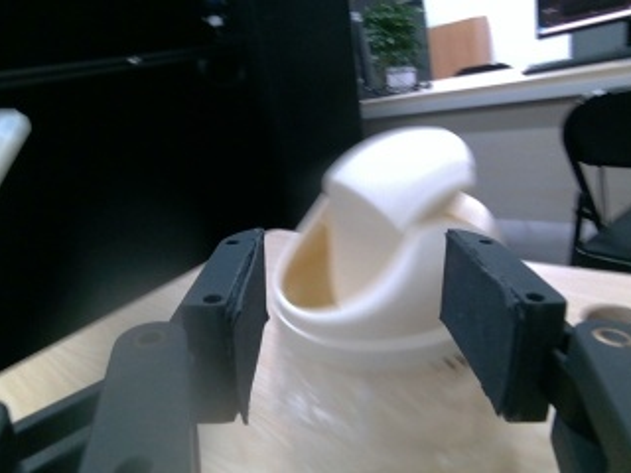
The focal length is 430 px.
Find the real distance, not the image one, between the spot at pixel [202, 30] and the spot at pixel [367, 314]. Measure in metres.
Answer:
1.679 m
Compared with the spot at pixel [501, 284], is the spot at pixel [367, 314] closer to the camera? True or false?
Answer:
false
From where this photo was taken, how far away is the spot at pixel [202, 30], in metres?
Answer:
1.597 m
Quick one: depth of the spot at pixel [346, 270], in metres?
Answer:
0.250 m
